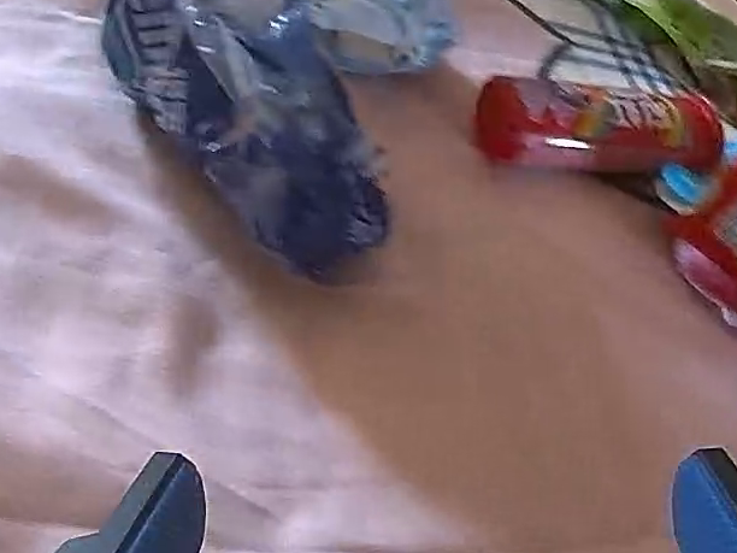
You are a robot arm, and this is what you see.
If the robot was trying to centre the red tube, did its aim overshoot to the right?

No

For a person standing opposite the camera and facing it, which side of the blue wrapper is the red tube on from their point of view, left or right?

Left

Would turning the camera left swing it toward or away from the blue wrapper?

Toward

